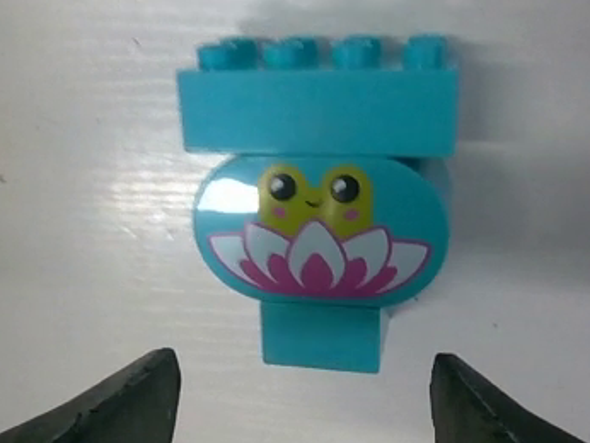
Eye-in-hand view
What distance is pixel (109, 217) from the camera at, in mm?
~211 millimeters.

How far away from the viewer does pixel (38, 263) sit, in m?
~0.223 meters.

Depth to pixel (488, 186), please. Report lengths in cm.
~18.2 centimeters.

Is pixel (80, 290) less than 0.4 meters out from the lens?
Yes.

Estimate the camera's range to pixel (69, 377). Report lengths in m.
~0.237 meters.

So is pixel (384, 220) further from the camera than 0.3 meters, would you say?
No.

